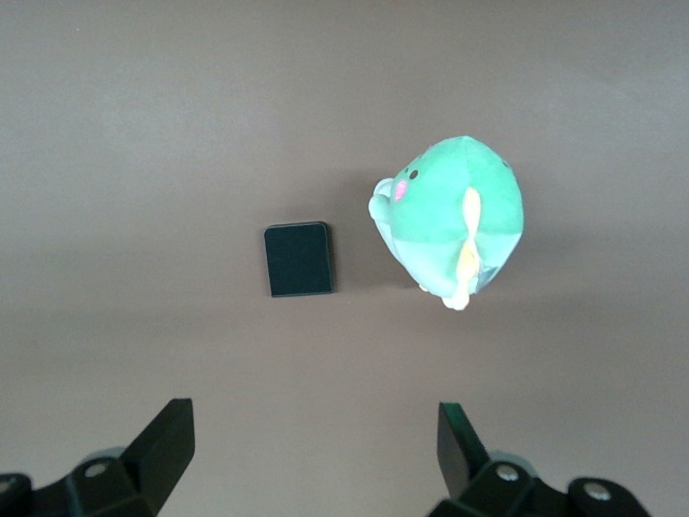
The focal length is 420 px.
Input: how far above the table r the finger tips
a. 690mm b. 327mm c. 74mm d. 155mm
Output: b
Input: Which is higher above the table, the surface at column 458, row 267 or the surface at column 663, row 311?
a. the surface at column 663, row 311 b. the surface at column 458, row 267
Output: b
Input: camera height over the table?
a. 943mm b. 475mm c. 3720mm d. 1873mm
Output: b
